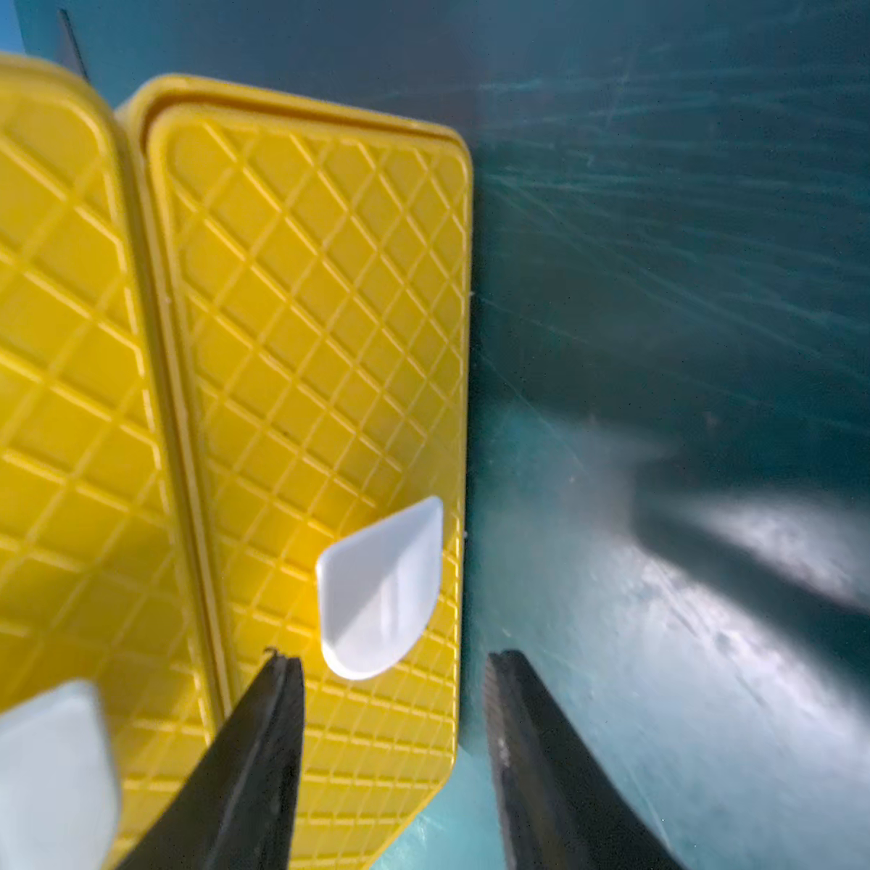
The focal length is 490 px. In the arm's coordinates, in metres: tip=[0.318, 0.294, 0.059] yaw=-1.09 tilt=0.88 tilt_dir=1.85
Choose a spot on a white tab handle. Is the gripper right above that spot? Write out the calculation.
White tab handle: pixel (381, 588)
Spot straight below the gripper: (544, 592)
Offset right in the picture ≈ -0.013 m
Offset up in the picture ≈ 0.014 m
Picture right, in the arm's axes = (cos(yaw), sin(yaw)) = (cos(-1.09), sin(-1.09)) = (0.462, -0.887)
Picture up, in the arm's axes = (-sin(yaw), cos(yaw)) = (0.887, 0.462)
Move = offset right × picture right + offset up × picture up = -0.013 × (0.462, -0.887) + 0.014 × (0.887, 0.462) = (0.006, 0.018) m
Goal = tip + move = (0.318, 0.294) + (0.006, 0.018) = (0.324, 0.312) m
Length of the move = √(0.006² + 0.018²) = 0.019 m
Lined up (within 0.02 m)? 0.019 < 0.02, so yes
